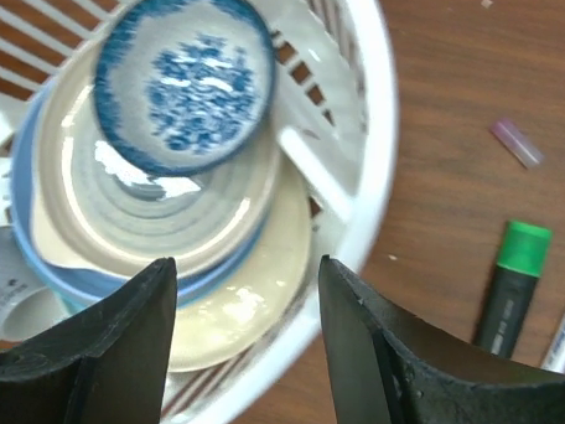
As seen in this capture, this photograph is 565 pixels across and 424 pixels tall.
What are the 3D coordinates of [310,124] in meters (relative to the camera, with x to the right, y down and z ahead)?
(0.020, -0.065, 0.366)

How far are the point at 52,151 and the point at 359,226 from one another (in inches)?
10.02

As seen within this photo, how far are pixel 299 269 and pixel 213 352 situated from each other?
8.5 cm

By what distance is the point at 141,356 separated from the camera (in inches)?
3.92

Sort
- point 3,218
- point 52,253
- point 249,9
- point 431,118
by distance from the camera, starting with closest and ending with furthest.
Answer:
point 249,9 → point 52,253 → point 431,118 → point 3,218

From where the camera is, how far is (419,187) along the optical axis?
36.6 cm

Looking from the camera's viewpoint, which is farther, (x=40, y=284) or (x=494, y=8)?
(x=40, y=284)

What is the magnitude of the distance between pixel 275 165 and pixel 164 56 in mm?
108

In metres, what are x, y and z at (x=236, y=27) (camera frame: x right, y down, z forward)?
(-0.029, -0.115, 0.302)

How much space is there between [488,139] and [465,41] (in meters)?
0.073

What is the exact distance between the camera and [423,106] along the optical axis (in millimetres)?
366

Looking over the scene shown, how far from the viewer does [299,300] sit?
0.350 m

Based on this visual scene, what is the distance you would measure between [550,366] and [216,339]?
226 mm

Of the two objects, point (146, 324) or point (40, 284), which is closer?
point (146, 324)

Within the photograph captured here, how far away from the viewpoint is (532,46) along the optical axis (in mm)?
348

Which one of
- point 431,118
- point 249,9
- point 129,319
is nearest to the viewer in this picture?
point 129,319

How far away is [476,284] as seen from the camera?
0.355 m

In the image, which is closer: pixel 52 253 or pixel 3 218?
pixel 52 253

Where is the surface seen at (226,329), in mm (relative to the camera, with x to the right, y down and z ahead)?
(-41, 84, 349)

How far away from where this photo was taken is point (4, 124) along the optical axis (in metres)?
0.402

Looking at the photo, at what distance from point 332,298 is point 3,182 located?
0.439 metres

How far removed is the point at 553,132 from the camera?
1.129ft

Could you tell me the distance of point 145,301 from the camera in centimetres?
10.2
